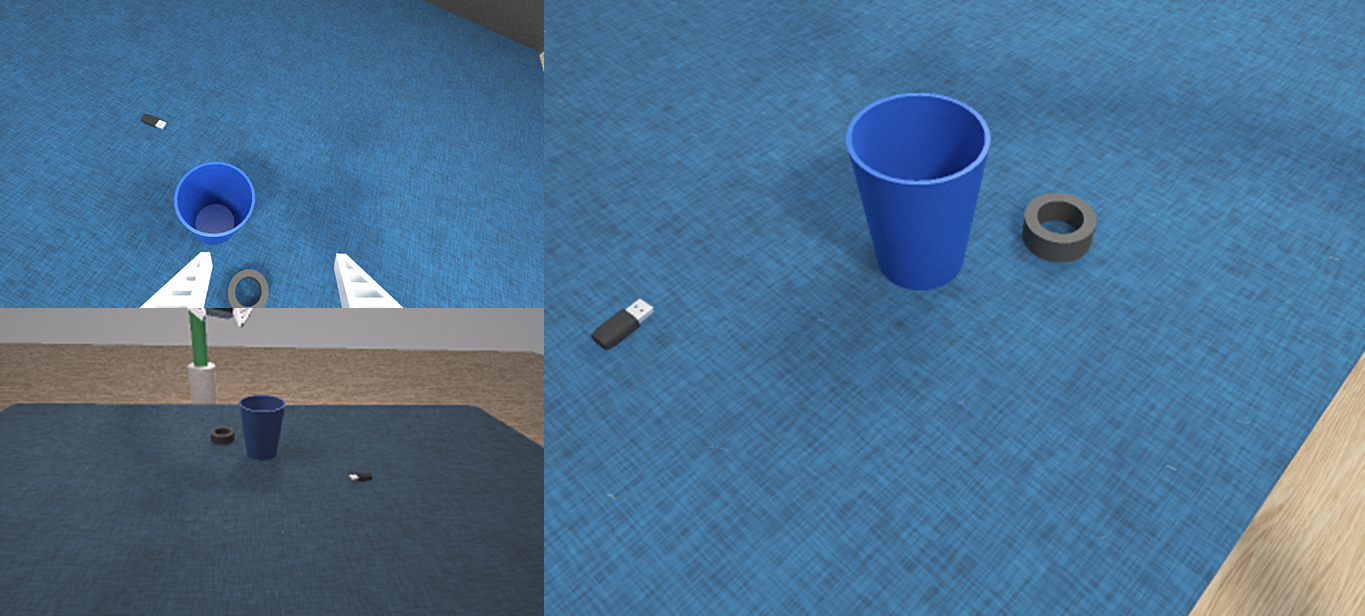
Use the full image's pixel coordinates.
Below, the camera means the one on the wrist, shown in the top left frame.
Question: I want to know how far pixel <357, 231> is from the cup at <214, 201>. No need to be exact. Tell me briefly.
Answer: Roughly 9 inches in a straight line.

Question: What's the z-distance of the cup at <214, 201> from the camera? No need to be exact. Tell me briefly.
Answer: Maybe 14 inches.

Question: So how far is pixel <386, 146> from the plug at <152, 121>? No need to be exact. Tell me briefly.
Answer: It comes to 16 inches.

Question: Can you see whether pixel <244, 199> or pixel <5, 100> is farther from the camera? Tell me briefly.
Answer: That's pixel <5, 100>.

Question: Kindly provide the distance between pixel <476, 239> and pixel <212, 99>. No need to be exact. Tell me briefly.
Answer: Close to 20 inches.

